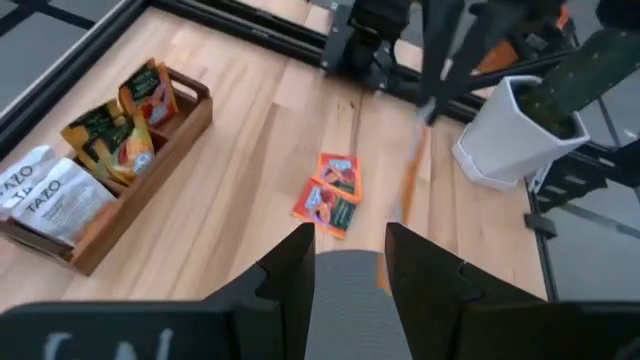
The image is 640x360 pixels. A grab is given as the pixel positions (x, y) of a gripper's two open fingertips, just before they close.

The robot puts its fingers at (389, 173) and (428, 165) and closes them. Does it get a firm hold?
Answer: Yes

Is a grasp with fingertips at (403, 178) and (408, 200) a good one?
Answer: No

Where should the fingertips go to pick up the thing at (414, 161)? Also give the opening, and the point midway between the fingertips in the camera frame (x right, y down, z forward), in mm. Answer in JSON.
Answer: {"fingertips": [[398, 170], [419, 180]], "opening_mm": 37, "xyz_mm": [135, -12, 507]}

